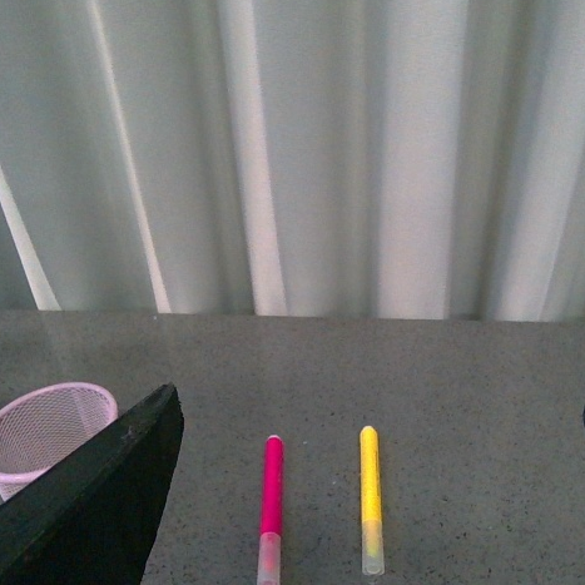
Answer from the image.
In this wrist-cam shot, is the pink pen at x=271, y=563 on the left or the right side of the fingers?
=> The pink pen at x=271, y=563? left.
In the wrist-mounted camera's frame, is an up or a down shift needed to point at the pink pen at x=271, y=563?
=> Down in the wrist-cam view.
How much approach distance remains between the fingertips and the pink pen at x=271, y=563?
=> 131 millimeters or so.
